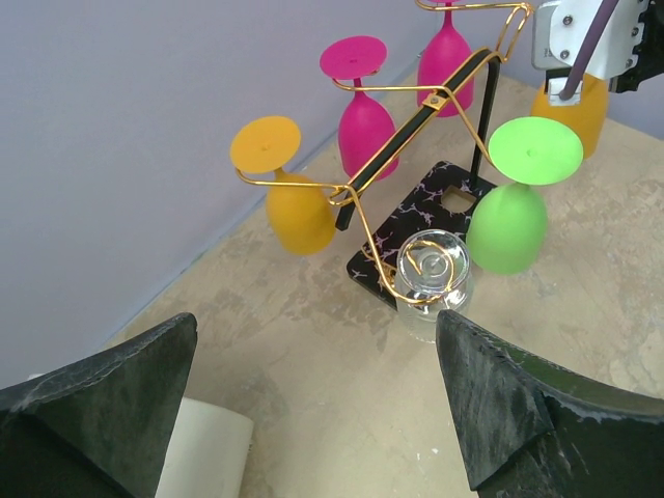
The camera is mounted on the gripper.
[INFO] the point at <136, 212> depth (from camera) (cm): 58.2
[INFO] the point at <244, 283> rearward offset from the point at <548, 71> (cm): 38.9
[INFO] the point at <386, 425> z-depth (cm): 52.4
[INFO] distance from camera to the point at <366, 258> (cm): 62.4
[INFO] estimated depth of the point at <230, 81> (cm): 58.2
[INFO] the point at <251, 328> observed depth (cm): 62.0
